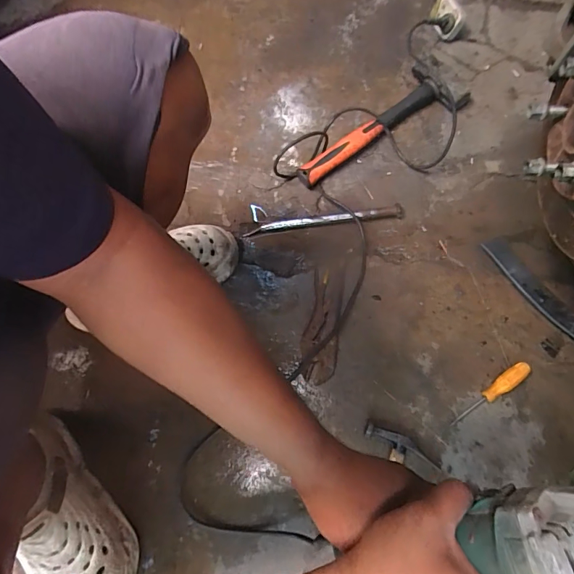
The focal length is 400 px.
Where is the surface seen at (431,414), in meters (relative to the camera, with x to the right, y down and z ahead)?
(0.233, 0.205, 0.638)

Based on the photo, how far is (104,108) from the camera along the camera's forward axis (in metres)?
0.302

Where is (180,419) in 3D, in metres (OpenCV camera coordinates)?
(-0.170, 0.213, 0.666)

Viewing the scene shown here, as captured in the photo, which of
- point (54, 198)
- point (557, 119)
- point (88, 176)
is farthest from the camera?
point (557, 119)

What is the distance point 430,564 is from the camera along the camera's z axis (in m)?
0.255

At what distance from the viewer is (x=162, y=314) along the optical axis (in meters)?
0.298

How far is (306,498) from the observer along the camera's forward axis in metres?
0.334

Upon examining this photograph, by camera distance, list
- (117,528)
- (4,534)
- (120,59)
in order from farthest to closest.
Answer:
(117,528) → (4,534) → (120,59)

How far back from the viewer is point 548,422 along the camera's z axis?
62.5 centimetres

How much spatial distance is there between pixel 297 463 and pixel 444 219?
591 mm

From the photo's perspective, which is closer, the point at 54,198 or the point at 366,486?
the point at 54,198

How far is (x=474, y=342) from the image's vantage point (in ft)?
2.214

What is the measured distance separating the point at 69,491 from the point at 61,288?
43.1 centimetres

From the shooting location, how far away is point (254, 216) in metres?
0.797

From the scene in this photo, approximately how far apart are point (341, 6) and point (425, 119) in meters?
0.354

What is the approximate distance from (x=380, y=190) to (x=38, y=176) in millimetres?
660

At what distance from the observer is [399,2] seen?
93.9 cm

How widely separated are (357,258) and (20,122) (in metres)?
0.597

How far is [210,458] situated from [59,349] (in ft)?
1.056

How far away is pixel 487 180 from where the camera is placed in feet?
2.568

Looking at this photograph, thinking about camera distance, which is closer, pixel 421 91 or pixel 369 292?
pixel 369 292

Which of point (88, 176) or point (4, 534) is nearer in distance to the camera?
point (88, 176)

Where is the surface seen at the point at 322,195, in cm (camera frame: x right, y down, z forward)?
(7.1, -18.1, 79.1)
